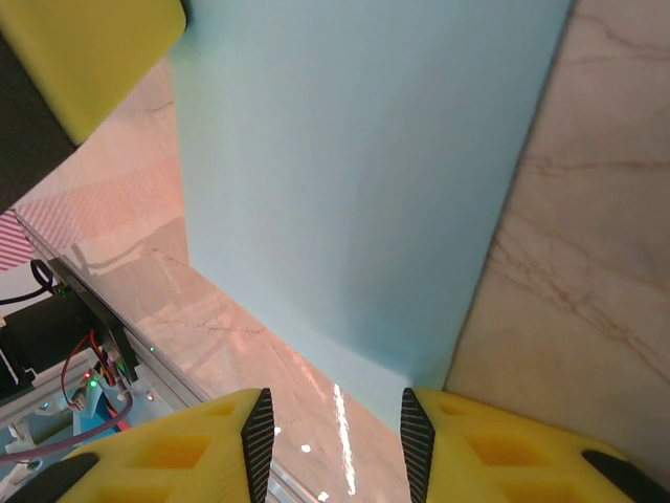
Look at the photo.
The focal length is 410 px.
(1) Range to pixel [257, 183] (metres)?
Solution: About 0.105 metres.
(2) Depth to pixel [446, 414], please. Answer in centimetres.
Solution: About 7.4 centimetres.
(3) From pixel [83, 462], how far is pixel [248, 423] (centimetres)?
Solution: About 2.5 centimetres.
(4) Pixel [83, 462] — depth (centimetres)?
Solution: About 6.0 centimetres.
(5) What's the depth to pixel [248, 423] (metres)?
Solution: About 0.073 metres.
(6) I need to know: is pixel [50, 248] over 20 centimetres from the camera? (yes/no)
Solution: Yes.
